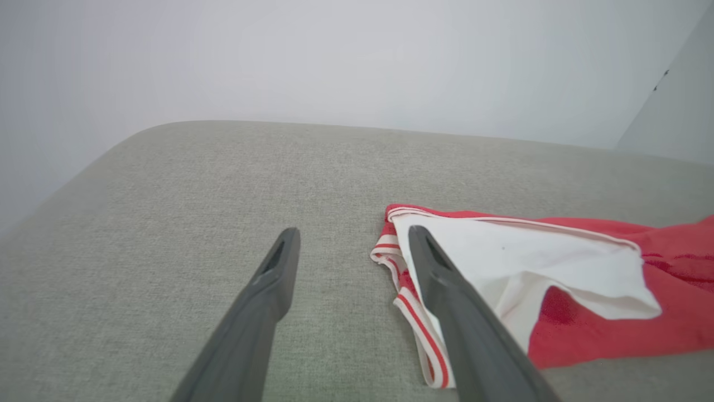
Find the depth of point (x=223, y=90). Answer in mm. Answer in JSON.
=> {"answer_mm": 567}
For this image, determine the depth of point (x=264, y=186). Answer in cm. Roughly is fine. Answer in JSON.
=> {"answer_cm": 29}
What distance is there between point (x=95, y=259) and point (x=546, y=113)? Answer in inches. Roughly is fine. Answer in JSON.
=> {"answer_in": 32}
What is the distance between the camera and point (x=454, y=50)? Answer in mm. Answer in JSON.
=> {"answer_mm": 536}
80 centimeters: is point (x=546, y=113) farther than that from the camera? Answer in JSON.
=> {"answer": false}
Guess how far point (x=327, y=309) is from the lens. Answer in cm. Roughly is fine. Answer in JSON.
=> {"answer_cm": 18}
